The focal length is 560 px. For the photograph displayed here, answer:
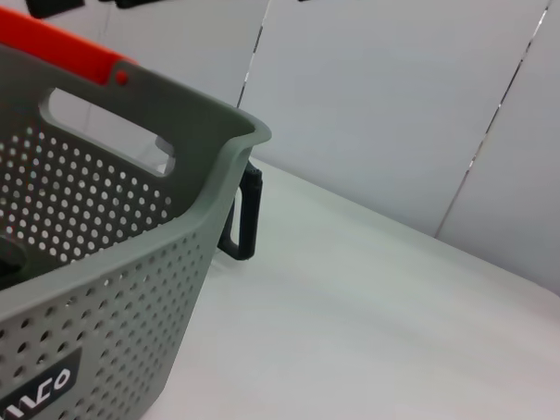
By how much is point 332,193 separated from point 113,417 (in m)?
0.666

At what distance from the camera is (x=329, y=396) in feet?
1.424

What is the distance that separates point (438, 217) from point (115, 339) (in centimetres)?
74.1

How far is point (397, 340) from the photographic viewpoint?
0.550 m

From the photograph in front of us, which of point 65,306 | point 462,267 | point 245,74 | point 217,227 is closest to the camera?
point 65,306

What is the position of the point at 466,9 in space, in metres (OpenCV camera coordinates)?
(0.268, -0.289, 0.828)

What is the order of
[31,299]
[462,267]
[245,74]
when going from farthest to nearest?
[245,74], [462,267], [31,299]

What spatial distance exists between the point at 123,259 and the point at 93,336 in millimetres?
42

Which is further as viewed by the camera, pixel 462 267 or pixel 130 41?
pixel 462 267

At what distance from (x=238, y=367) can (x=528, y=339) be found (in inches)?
15.50

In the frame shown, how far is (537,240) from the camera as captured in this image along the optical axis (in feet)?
2.876

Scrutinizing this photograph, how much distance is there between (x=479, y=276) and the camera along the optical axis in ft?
2.610

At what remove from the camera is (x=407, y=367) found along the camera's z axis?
511mm

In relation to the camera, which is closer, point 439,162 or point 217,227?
point 217,227

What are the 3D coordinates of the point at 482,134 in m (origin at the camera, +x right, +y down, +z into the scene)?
(0.306, -0.114, 0.863)

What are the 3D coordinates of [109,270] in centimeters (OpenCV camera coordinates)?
(-6.1, 2.2, 20.3)

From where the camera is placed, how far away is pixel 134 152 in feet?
2.378

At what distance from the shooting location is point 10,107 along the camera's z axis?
40.2 centimetres

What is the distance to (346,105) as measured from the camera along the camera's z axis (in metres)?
0.913

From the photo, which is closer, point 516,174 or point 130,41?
point 130,41

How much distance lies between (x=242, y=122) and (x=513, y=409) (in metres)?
0.367

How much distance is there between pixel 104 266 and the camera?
201 mm

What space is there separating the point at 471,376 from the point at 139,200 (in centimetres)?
35.4
